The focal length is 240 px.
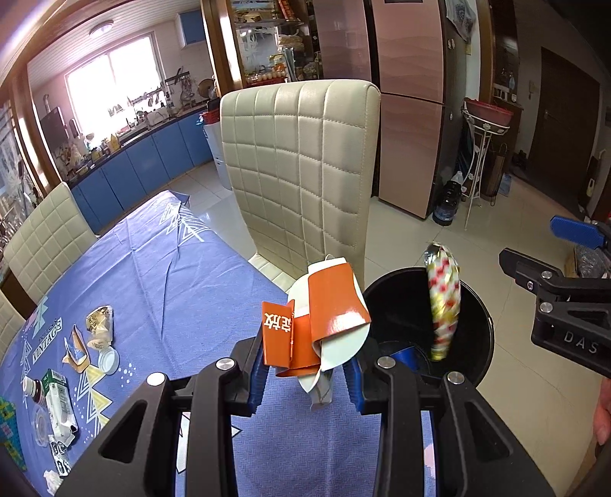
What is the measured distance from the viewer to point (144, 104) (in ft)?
6.736

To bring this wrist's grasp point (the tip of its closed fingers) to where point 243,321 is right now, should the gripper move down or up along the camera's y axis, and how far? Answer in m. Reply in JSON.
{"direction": "down", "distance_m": 0.034}

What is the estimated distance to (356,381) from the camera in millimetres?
73

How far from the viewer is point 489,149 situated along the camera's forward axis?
124.9 cm

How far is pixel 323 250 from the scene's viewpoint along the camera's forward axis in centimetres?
45.1

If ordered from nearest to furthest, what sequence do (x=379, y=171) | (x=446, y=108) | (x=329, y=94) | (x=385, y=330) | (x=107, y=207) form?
(x=329, y=94) → (x=385, y=330) → (x=446, y=108) → (x=379, y=171) → (x=107, y=207)

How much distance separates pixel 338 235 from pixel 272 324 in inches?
12.00

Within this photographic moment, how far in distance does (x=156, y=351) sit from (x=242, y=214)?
46.5 centimetres

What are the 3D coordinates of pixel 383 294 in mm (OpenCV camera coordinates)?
(127, 55, 365)

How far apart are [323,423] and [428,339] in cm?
37.3

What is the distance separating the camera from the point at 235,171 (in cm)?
52.2

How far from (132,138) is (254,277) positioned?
3.229 metres

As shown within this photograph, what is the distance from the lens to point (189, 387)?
0.066 m

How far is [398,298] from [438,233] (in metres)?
1.196

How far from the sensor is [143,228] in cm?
42.4

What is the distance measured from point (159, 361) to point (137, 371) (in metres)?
0.040

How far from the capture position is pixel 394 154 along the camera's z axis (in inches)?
50.39

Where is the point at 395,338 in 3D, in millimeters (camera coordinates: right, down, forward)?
(201, 176, 481)

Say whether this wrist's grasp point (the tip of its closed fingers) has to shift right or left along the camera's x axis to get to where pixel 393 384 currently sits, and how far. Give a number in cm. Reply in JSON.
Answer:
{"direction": "right", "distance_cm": 2.9}

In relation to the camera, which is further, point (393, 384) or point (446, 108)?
point (446, 108)

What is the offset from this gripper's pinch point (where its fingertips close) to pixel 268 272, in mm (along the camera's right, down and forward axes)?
(-111, 4, 576)

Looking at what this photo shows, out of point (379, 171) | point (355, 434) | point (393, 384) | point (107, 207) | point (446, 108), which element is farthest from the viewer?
point (107, 207)

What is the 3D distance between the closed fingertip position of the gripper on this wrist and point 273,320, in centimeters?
3.8

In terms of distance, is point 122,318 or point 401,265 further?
point 401,265

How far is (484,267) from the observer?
1.107 m

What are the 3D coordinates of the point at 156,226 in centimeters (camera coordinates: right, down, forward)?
(-31.2, -7.0, 41.7)

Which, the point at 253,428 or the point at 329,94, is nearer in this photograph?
the point at 253,428
